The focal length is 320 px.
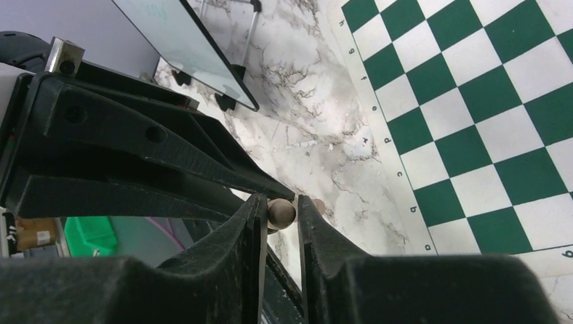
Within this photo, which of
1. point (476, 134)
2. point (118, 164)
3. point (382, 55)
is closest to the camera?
point (118, 164)

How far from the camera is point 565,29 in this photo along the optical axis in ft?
0.741

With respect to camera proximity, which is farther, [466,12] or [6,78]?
[466,12]

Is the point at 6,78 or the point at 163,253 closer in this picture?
the point at 6,78

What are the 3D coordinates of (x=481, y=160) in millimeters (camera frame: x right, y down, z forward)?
(168, -1, 265)

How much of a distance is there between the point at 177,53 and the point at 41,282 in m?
0.512

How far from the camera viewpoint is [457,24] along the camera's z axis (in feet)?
0.908

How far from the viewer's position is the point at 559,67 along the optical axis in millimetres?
228

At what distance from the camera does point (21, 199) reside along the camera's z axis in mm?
127

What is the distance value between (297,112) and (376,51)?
127mm

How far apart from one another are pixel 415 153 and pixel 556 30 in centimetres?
14.1

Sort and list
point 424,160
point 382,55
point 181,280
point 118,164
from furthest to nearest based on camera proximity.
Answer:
1. point 382,55
2. point 424,160
3. point 118,164
4. point 181,280

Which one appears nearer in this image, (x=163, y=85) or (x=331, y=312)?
(x=331, y=312)

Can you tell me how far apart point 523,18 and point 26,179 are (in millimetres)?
337

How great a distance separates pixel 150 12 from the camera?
406 millimetres

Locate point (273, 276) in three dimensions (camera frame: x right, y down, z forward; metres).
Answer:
(-0.018, 0.161, 0.446)

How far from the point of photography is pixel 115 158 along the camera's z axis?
163 mm

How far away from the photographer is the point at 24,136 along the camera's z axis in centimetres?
12.8

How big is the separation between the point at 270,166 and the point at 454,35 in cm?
27.4

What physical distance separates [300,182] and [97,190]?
11.31 inches

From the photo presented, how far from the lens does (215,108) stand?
54.5cm

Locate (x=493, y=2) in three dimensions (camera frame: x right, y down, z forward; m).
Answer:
(0.174, -0.134, 0.257)

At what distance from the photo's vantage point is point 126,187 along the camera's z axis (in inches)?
5.93
